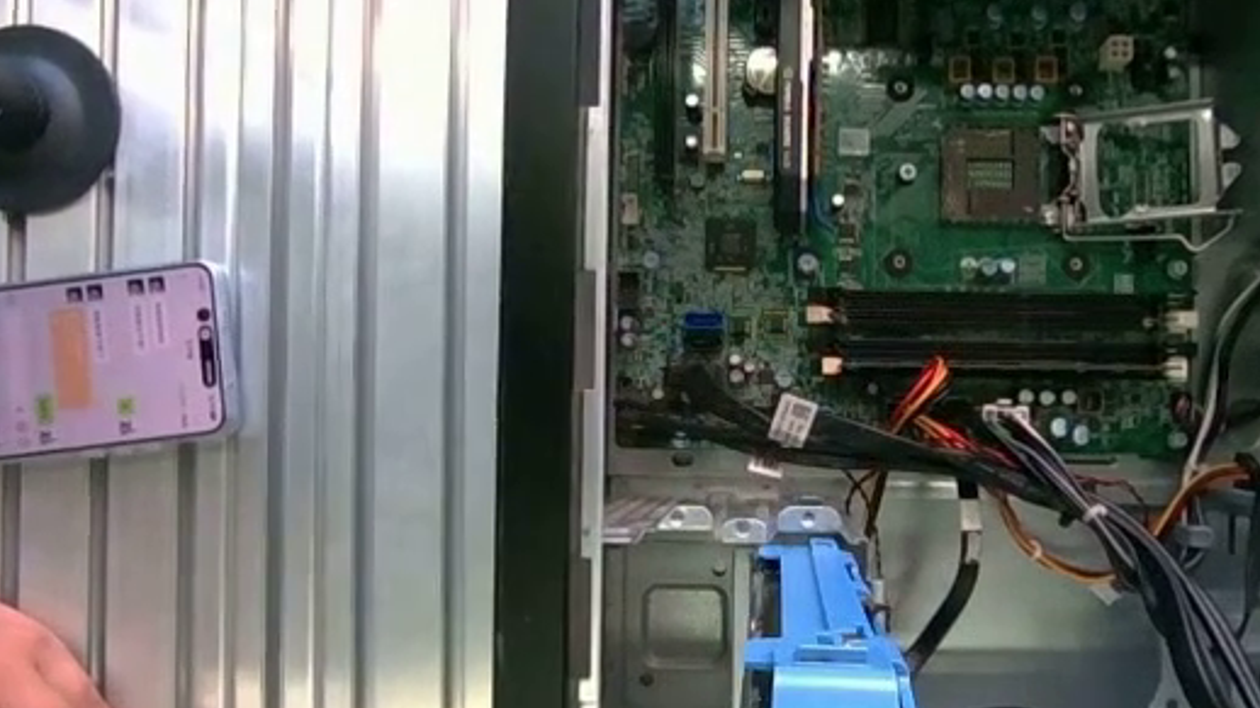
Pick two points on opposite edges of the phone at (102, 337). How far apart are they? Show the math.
True size ≈ 7.5 cm
Opposite edges: (96, 276), (115, 447)
Apparent size = √((115 - 96)² + (447 - 276)²) = 172 px
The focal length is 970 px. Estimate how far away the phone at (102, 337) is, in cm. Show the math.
Distance from the camera = focal length × true size / apparent size = 970 × 7.5 / 172 = 42.3 cm
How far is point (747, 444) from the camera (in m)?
0.348
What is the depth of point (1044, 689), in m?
0.420
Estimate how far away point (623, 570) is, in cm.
41.8
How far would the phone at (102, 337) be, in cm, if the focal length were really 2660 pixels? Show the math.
Distance from the camera = focal length × true size / apparent size = 2660 × 7.5 / 172 = 116.0 cm
